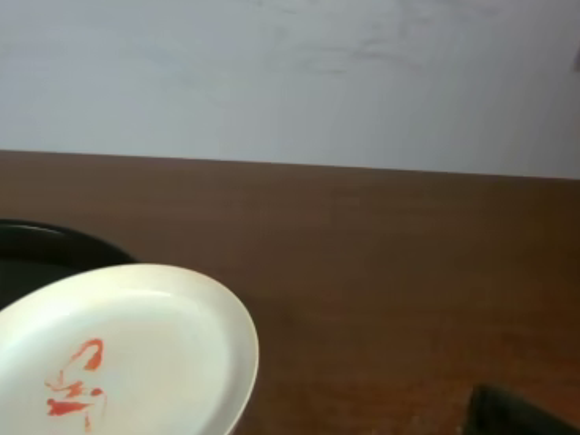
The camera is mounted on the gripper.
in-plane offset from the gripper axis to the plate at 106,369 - 6.6 cm to the left, 13.5 cm down
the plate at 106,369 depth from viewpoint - 30.1 cm
